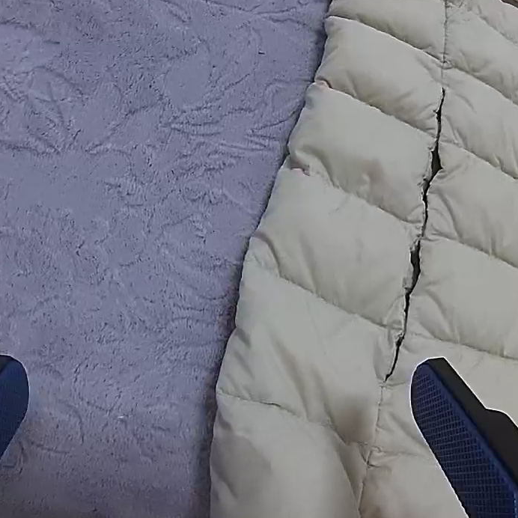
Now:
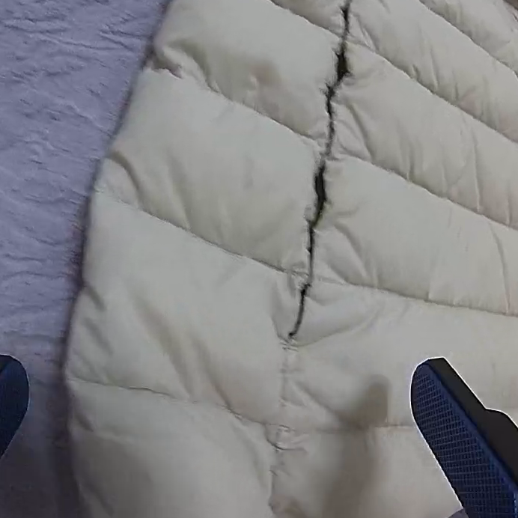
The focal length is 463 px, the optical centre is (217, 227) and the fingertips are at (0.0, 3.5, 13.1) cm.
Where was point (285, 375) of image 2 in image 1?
[380, 407]
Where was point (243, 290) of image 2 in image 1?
[352, 339]
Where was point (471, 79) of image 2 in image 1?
out of view
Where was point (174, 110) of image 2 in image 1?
[304, 201]
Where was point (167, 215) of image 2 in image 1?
[299, 281]
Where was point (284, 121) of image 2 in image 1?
[389, 210]
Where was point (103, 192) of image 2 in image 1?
[251, 262]
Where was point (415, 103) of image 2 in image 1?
[497, 190]
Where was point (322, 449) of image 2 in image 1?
[404, 469]
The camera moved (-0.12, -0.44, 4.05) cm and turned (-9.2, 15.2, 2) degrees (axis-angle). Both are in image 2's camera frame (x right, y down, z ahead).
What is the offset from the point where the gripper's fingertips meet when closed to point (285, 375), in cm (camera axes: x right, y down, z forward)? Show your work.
Same point in image 1: (380, 407)
Lens distortion: too large to triangulate
Depth ≈ 11.9 cm
Right of the camera ≈ 1.8 cm
Down from the camera ≈ 4.0 cm
Offset = (right, down, depth) - fingertips = (1.8, 4.0, 11.9) - (0.0, 3.5, 13.1) = (1.8, 0.5, -1.2) cm
Between the fingers? yes
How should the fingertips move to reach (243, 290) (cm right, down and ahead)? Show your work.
Same point in image 1: (352, 339)
Lens distortion: too large to triangulate
Depth ≈ 12.2 cm
Right of the camera = (x - centre x) · depth / focal length = (243 - 217) · 12.2 / 463 = 0.7 cm
Down from the camera = (y - centre y) · depth / focal length = (290 - 227) · 12.2 / 463 = 1.7 cm
Offset = (right, down, depth) - fingertips = (0.7, 1.7, 12.2) - (0.0, 3.5, 13.1) = (0.7, -1.8, -0.9) cm
Between the fingers? no
